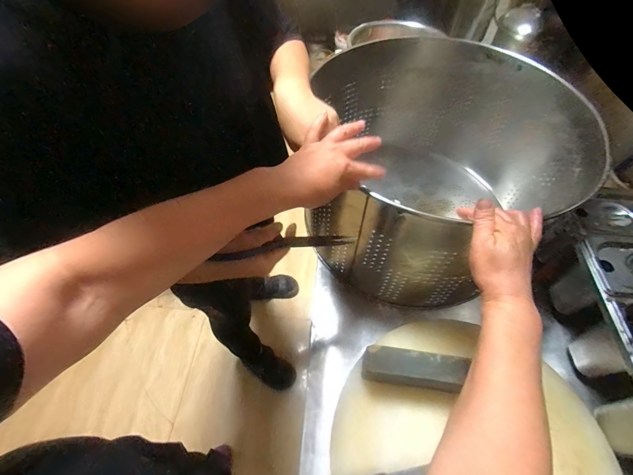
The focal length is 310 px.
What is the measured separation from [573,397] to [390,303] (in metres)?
0.32

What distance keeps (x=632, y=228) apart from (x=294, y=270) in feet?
4.12

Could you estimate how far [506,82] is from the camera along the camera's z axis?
0.66m

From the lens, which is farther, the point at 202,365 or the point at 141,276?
the point at 202,365

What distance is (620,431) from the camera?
0.46 metres

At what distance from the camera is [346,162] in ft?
1.17

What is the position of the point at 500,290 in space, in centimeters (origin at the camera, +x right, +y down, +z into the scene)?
(18.3, 5.3, 31.2)

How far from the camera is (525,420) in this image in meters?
0.24

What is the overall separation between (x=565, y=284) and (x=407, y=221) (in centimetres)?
33.5

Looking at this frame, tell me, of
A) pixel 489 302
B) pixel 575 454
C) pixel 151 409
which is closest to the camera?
pixel 489 302

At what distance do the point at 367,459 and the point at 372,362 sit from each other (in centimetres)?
13.6

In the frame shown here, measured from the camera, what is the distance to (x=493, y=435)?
240mm

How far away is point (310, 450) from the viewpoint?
49.5 cm

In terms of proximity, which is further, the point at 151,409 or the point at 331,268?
the point at 151,409

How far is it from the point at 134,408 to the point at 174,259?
1433 mm

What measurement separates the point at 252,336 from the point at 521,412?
1278 millimetres

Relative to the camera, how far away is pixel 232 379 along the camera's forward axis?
136.3 centimetres

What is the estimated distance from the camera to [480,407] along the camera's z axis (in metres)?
0.26

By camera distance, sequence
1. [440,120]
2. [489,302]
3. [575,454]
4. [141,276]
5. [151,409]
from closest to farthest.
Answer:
[141,276], [489,302], [575,454], [440,120], [151,409]

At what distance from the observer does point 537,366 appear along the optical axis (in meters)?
0.28

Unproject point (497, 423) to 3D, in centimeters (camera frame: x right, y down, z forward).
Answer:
(14.1, 14.5, 24.3)

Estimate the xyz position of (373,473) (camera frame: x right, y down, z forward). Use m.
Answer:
(0.080, 0.334, 0.442)

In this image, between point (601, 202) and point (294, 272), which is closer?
point (601, 202)
